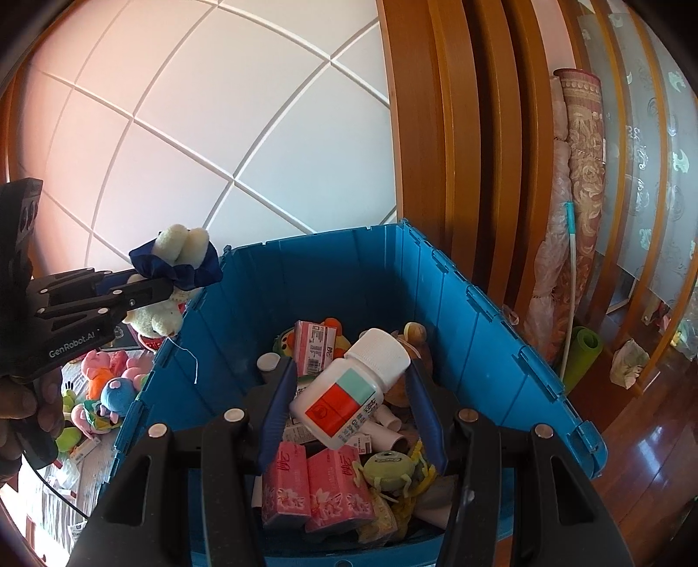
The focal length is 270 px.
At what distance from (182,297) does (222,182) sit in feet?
1.956

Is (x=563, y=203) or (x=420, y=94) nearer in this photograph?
(x=420, y=94)

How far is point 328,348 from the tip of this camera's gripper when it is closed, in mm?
417

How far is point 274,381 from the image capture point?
9.8 cm

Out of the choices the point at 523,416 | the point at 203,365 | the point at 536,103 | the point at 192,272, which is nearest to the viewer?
the point at 192,272

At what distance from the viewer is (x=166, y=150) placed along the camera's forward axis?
0.555m

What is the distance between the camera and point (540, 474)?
0.046m

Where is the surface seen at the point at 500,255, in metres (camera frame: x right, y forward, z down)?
(0.449, 0.701, -0.118)

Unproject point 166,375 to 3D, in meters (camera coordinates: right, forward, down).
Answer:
(-0.209, 0.247, 0.091)

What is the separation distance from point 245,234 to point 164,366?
21.81 inches

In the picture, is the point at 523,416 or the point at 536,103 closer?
the point at 523,416

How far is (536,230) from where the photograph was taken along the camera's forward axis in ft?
2.201

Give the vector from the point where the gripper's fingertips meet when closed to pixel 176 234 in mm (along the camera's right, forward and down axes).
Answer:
(-118, 23, -78)

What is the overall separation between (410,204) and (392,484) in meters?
0.599

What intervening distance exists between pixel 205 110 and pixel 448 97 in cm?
62.6

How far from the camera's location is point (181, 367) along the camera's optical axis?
280mm

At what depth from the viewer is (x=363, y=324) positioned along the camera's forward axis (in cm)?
68.4

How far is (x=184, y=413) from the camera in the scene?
0.839ft

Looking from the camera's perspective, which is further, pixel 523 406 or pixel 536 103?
pixel 536 103

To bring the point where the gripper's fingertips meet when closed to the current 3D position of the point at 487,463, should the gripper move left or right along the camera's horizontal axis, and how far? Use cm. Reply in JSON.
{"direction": "right", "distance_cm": 3.6}

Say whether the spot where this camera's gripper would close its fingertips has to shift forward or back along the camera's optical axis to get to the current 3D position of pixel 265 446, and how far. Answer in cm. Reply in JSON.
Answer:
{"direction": "back", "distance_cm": 5.7}

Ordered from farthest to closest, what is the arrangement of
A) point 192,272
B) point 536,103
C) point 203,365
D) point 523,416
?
point 536,103 > point 203,365 > point 523,416 > point 192,272

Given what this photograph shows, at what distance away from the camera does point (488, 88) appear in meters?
0.465

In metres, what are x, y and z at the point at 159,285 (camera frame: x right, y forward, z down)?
(-0.137, 0.160, -0.007)

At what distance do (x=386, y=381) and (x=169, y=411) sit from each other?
0.265 metres

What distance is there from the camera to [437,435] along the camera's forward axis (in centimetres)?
7.0

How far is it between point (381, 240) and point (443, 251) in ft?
0.728
